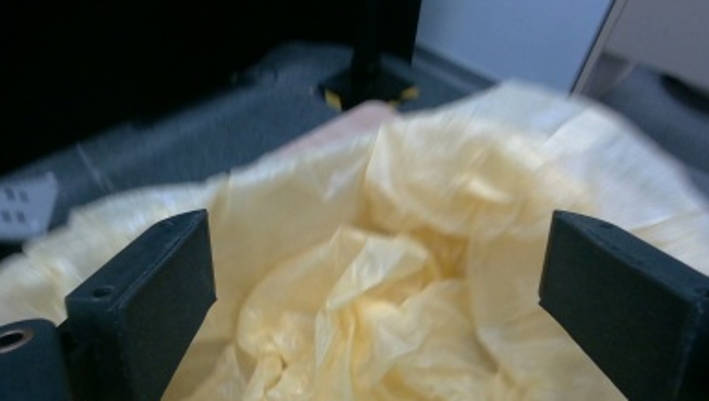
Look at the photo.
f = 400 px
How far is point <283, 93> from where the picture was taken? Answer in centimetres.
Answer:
170 cm
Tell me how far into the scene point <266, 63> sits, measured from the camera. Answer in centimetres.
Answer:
184 cm
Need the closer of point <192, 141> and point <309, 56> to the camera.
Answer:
point <192, 141>
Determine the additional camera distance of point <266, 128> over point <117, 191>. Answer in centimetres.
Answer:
22 cm
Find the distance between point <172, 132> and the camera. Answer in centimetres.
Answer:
152 cm
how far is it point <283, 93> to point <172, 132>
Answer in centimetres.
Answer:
48 cm
